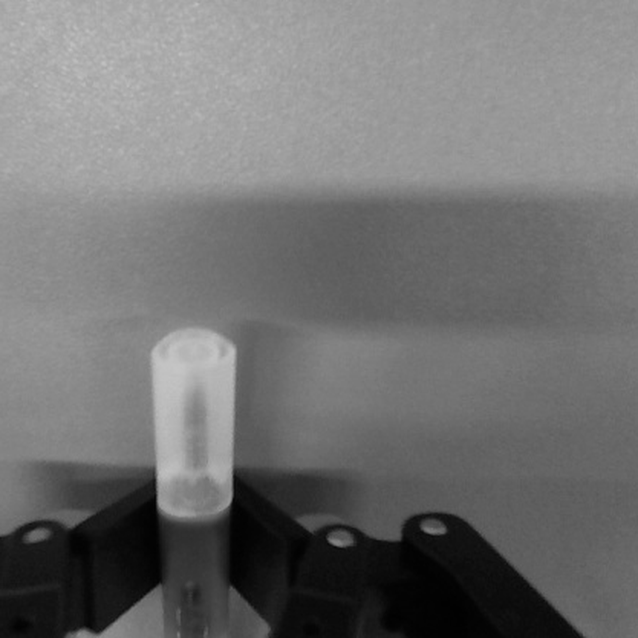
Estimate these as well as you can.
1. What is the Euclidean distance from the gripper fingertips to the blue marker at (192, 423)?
49 mm, roughly.
